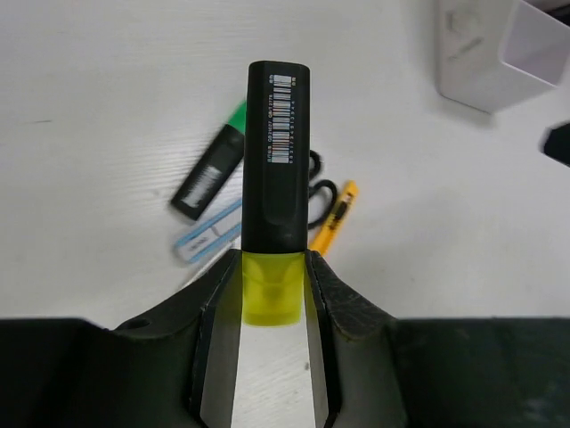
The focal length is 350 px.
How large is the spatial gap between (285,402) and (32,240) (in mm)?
205

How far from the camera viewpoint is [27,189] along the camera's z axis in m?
0.21

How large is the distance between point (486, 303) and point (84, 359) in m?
0.40

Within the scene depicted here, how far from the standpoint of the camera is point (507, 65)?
12.44 inches

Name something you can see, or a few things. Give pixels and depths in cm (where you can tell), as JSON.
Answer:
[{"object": "black-bodied yellow highlighter", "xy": [278, 160], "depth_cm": 13.2}, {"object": "yellow-black cutter", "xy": [334, 222], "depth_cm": 29.3}, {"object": "green highlighter", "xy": [212, 172], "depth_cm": 24.9}, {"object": "clear-blue pen", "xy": [207, 234]}]

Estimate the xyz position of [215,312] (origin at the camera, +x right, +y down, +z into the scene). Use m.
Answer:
(-0.017, 0.022, 0.082)

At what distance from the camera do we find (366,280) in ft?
1.00

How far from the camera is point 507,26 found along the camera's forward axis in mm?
306

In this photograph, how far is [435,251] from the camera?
342 millimetres

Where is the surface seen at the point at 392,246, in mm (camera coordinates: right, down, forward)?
(97, 25, 321)

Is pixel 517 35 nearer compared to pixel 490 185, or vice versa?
pixel 517 35

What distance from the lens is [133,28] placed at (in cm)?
25.4

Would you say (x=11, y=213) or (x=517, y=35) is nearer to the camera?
(x=11, y=213)

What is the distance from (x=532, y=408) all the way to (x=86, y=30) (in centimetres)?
30.4

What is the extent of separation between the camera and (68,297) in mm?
214

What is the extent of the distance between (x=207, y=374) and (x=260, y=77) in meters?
0.10

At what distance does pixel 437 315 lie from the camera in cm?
33.2
